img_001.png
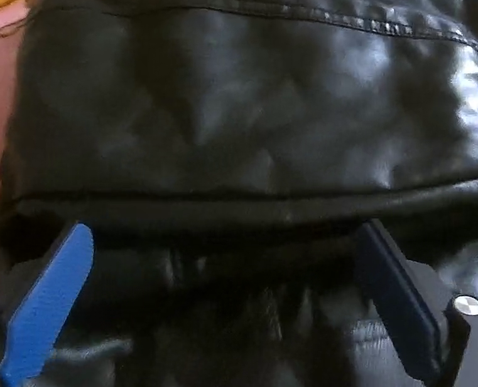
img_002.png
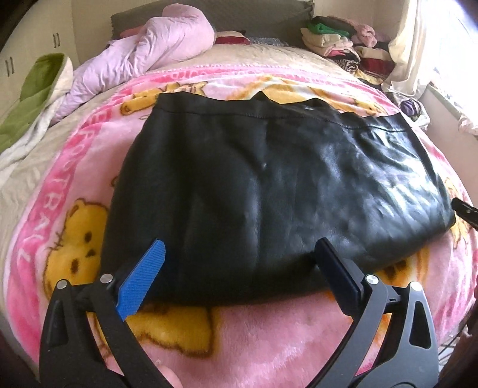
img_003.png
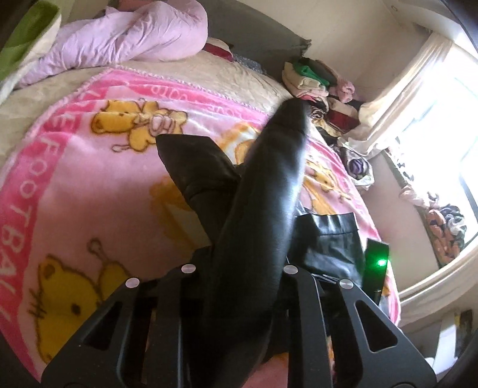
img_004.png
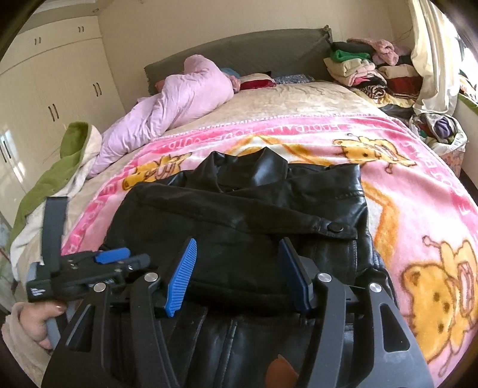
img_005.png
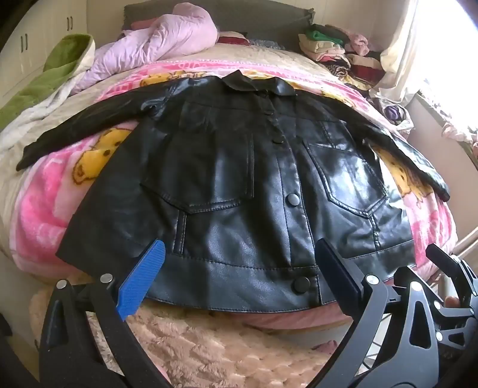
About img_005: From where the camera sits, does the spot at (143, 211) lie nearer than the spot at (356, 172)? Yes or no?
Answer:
Yes
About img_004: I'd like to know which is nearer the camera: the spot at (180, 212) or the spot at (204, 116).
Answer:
Closer: the spot at (180, 212)
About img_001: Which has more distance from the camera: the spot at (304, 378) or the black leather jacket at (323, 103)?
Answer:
The black leather jacket at (323, 103), I'd say.
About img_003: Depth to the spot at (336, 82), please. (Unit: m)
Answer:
Estimated at 1.368 m.
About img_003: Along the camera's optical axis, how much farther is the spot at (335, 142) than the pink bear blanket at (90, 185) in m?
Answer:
Around 1.447 m deeper.
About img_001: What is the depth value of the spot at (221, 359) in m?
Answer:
Roughly 0.130 m from the viewpoint.
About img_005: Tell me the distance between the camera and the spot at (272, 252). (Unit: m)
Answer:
0.166 m from the camera.
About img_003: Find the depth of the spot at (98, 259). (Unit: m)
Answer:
That's 0.150 m.
